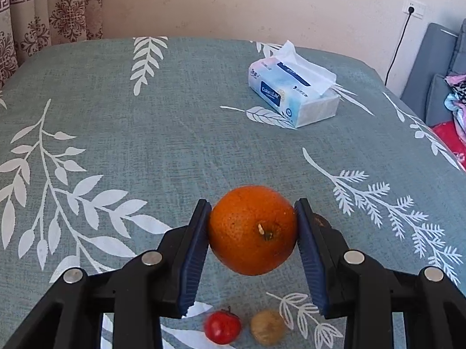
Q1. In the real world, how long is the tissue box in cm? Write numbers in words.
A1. fifteen centimetres

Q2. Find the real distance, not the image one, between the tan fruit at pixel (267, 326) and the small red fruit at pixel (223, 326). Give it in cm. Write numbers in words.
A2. three centimetres

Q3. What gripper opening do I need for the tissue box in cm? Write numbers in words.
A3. nine centimetres

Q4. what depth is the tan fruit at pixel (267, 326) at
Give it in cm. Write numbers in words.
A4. sixteen centimetres

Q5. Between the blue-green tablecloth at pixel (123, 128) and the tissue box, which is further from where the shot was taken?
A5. the tissue box

